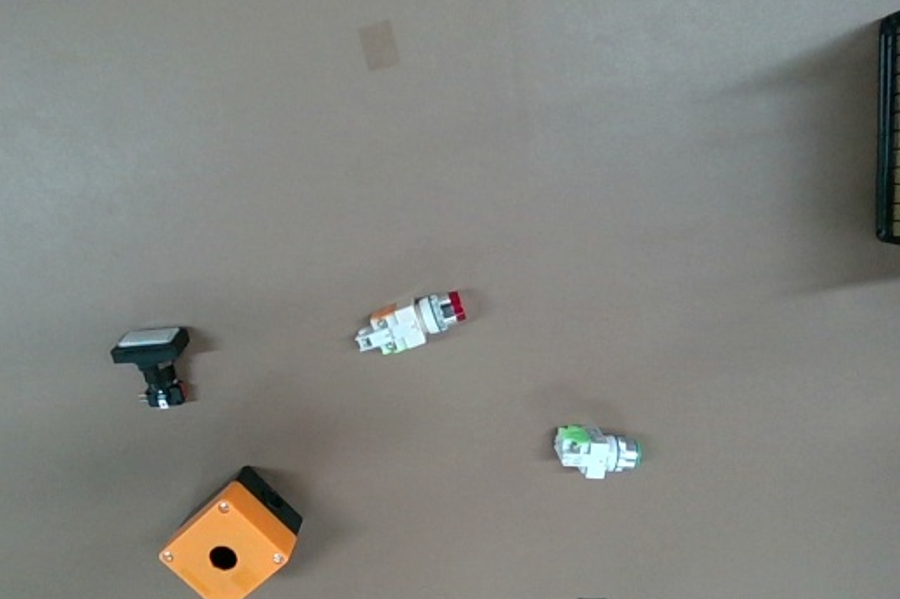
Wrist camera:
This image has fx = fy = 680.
The width across the orange box works out to 9.8 cm.
distance from the red button at (415, 320) to the orange box at (229, 542) is roughly 22.4 cm
